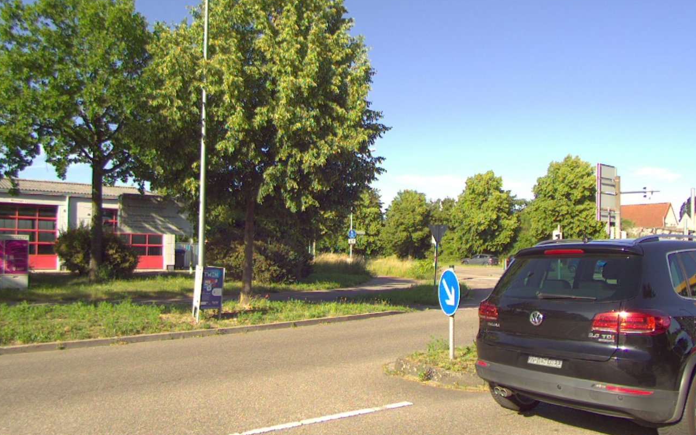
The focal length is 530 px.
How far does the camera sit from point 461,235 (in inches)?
2800

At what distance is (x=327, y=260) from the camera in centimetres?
3432

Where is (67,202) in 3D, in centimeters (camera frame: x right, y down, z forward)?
(-1544, -80, 2817)

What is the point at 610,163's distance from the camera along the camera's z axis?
117 feet

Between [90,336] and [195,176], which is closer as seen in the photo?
[90,336]

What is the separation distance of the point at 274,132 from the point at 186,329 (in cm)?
455

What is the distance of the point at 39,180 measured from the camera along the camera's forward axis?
31013mm

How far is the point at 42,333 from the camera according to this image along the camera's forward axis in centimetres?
884

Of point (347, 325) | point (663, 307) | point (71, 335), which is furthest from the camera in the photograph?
point (347, 325)

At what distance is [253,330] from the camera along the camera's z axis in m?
10.6

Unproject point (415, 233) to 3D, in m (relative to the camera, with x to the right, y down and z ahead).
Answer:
(9.72, 2.32, 79.09)

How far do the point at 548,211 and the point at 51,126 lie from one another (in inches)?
2220

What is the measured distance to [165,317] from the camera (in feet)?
34.9

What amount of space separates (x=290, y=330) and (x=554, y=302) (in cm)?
689

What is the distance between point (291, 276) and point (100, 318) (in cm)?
1362

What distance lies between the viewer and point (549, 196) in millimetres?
62079

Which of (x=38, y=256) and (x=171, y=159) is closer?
(x=171, y=159)

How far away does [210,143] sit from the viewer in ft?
40.5

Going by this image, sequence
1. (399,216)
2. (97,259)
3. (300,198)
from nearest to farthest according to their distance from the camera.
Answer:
(300,198), (97,259), (399,216)

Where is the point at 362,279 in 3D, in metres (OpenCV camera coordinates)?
(0.69, 3.08, 27.48)

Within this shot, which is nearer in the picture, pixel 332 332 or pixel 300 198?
pixel 332 332

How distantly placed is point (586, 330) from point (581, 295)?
29cm

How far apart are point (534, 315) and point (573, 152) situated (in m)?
65.6
